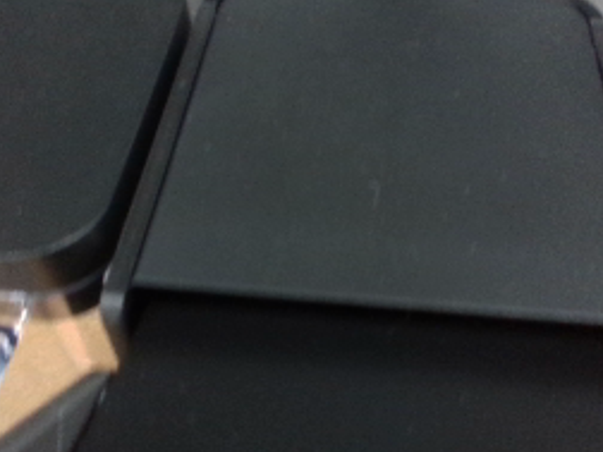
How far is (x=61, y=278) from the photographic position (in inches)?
6.61

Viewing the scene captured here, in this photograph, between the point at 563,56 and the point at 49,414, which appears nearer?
the point at 49,414

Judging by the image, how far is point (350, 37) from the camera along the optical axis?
209mm

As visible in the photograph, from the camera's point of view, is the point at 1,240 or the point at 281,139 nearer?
the point at 1,240

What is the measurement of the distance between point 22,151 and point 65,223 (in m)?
0.03

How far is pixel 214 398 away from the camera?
0.444 feet

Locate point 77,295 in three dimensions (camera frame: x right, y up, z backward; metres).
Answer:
(-0.053, -0.016, -0.175)

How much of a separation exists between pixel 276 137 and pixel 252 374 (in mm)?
67

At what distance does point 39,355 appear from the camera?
188 millimetres

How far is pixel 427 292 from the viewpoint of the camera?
152 millimetres

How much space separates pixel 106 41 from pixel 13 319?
81 millimetres

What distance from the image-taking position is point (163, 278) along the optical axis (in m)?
0.15

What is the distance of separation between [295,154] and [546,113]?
65 mm

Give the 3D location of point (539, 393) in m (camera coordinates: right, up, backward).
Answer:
(0.044, -0.031, -0.136)

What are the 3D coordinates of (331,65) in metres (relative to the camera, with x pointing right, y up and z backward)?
(0.008, 0.044, -0.201)

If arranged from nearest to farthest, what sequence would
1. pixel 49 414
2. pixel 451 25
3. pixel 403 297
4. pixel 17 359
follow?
1. pixel 49 414
2. pixel 403 297
3. pixel 17 359
4. pixel 451 25

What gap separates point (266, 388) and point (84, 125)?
0.09m

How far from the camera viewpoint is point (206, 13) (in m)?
0.22

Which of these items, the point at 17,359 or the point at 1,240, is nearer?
the point at 1,240

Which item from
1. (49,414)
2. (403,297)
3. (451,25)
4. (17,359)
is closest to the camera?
(49,414)

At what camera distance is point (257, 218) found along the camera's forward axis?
0.543ft

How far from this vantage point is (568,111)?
0.19 metres

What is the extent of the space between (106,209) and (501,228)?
0.09 meters
